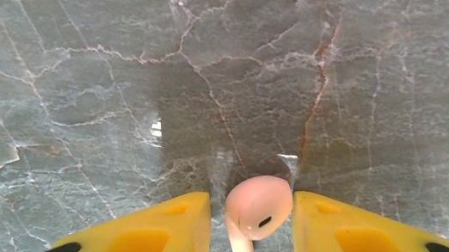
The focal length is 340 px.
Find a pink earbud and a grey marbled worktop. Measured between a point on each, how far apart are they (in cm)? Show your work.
Pink earbud: pixel (255, 214), depth ≈ 8.6 cm
Grey marbled worktop: pixel (316, 5), depth ≈ 7.1 cm
Gap in the image plane ≈ 5.2 cm
Depth gap = 8.6 - 7.1 = 1.5 cm
Distance = sqrt(gap in the image plane^2 + depth gap^2) = sqrt(5.2^2 + 1.5^2) = 5.4 cm
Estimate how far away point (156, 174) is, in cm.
9.2
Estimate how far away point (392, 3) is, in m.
0.069
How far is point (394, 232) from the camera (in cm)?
6.7
